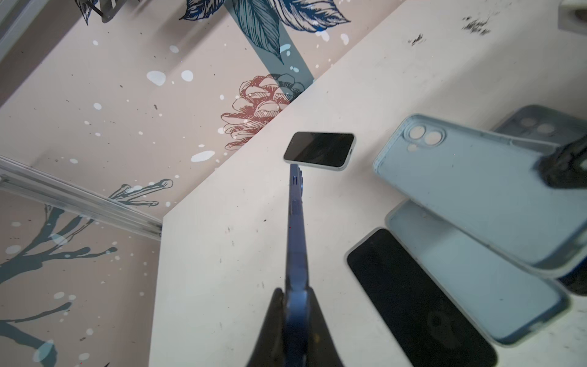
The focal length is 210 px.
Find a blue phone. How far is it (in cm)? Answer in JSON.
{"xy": [296, 298], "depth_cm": 6.6}
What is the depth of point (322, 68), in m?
0.55
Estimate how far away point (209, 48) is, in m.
0.45
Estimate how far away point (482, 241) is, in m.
0.15
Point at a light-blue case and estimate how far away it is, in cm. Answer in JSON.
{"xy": [467, 173], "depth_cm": 16.8}
